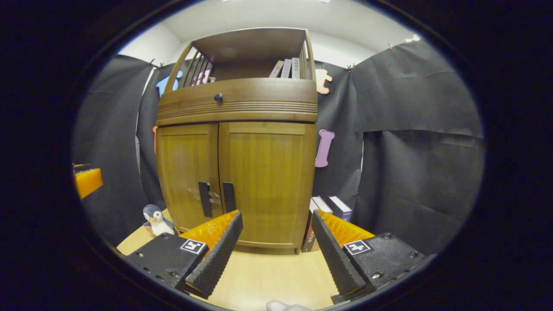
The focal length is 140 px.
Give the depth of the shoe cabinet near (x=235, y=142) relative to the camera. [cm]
Approximately 37.1 centimeters
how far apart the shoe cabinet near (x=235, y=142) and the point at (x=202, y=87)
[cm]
Approximately 24.1 centimeters
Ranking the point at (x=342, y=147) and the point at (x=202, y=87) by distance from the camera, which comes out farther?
The point at (x=342, y=147)
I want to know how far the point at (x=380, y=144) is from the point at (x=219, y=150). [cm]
Approximately 92.3 centimeters
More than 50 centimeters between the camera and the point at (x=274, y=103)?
No
